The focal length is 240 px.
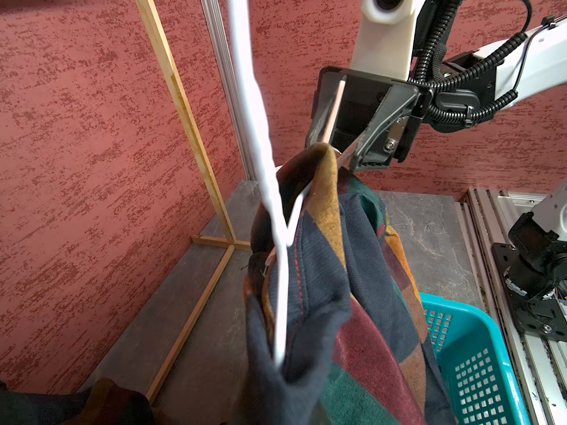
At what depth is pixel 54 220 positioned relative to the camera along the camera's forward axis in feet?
1.286

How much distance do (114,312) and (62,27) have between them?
507 mm

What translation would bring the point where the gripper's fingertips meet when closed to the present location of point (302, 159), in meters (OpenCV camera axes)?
(0.012, -0.074, 0.022)

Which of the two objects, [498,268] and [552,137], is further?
[552,137]

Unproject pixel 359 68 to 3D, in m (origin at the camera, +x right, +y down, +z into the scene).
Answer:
(0.068, -0.121, 0.216)

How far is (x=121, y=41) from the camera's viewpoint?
0.456 metres

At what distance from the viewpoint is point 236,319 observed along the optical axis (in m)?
0.514

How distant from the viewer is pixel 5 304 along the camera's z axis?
34.8 centimetres

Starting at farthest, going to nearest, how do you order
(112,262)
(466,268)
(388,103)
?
1. (466,268)
2. (112,262)
3. (388,103)

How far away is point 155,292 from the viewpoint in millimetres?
593

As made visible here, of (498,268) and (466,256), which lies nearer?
(498,268)

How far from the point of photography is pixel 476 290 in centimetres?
49.7

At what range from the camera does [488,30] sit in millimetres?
514

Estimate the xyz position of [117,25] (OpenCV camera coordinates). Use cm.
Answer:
(-32.1, -33.8, 44.8)

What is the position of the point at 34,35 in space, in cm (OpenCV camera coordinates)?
(-37.1, -24.7, 34.0)

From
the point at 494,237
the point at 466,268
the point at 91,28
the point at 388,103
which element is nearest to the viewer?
the point at 388,103

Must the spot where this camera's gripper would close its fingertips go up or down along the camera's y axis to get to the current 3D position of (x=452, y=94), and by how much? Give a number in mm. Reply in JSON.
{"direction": "up", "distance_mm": 158}

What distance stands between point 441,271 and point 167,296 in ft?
2.107

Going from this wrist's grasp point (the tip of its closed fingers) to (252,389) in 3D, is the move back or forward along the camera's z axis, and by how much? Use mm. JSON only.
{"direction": "back", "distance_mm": 30}

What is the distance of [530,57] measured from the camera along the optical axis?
0.790 feet

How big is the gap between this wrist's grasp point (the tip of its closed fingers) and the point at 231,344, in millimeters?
441

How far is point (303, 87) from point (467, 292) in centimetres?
63.3

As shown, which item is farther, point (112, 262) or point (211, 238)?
point (211, 238)

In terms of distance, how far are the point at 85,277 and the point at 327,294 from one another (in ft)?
1.791

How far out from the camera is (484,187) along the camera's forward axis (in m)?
0.708

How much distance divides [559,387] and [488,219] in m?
0.363

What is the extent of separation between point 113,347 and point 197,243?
29.6cm
